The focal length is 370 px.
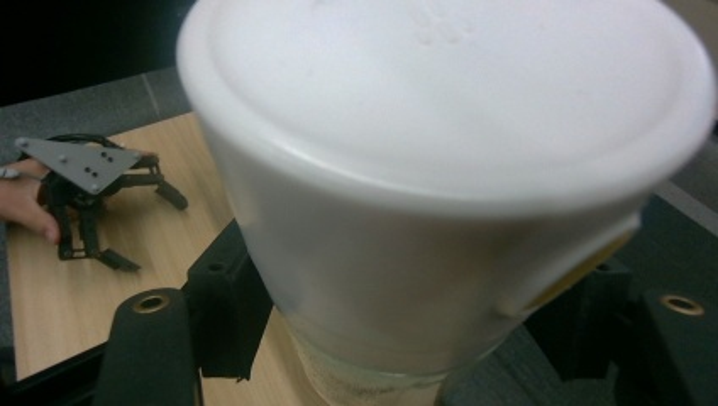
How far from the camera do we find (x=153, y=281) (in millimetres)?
380

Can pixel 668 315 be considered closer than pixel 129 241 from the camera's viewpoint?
Yes

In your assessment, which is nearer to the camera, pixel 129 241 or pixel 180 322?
pixel 180 322

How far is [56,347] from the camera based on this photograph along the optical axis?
0.334 meters

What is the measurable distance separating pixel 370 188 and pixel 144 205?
477 millimetres

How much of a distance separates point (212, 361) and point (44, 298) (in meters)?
0.407

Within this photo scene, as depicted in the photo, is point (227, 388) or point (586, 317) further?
point (227, 388)

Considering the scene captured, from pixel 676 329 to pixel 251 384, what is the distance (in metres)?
0.332

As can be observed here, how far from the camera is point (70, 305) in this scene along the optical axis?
0.359 metres

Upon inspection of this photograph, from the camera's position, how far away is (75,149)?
33.7 centimetres

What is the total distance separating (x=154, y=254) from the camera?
0.400m

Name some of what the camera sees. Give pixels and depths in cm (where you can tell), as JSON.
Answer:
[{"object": "wooden table", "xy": [51, 286], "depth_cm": 37.0}, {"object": "white-capped glass jar", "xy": [441, 195]}]

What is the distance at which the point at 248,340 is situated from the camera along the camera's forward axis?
0.076 metres

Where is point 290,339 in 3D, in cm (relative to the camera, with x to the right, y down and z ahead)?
(-6.4, 13.0, 34.9)

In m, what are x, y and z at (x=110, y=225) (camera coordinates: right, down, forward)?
(-0.285, 0.027, 0.421)

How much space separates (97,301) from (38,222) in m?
0.098

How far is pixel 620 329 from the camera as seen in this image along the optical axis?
0.070m

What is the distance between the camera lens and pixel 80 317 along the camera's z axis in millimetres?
352
